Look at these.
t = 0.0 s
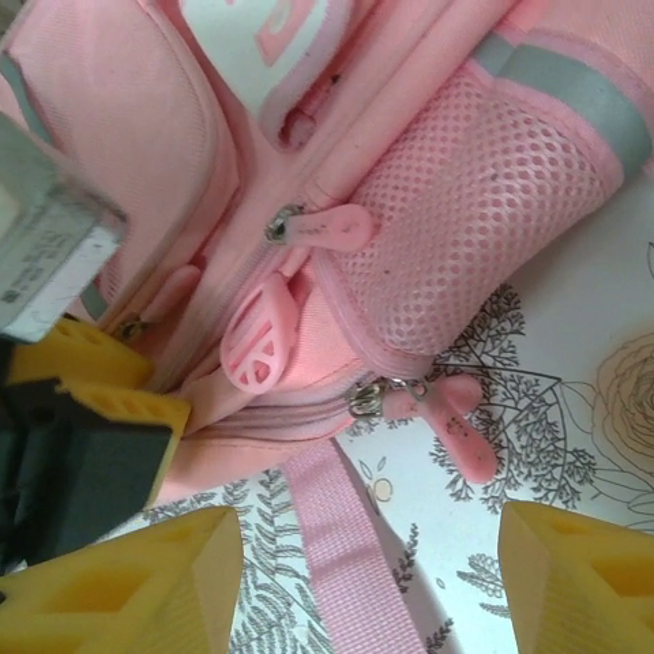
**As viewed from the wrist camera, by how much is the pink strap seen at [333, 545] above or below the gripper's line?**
Down: 72 millimetres

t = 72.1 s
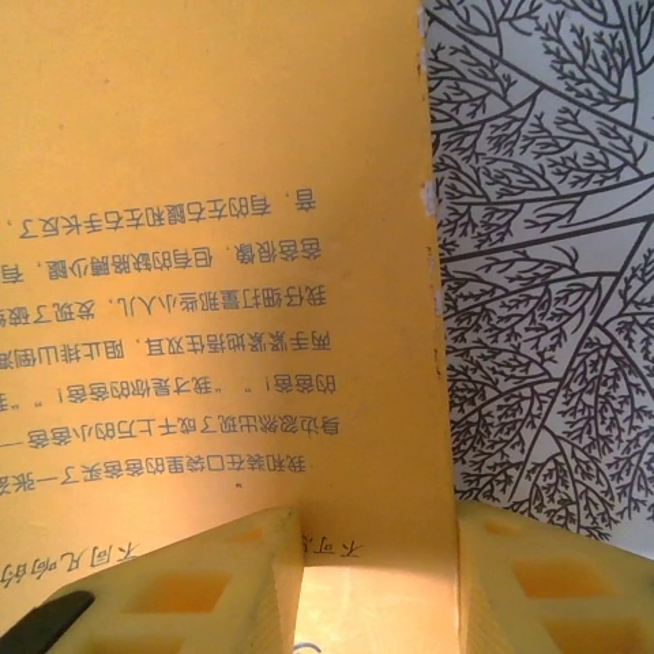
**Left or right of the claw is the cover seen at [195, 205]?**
Left

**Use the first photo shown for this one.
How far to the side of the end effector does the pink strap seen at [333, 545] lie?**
Left: 11 millimetres

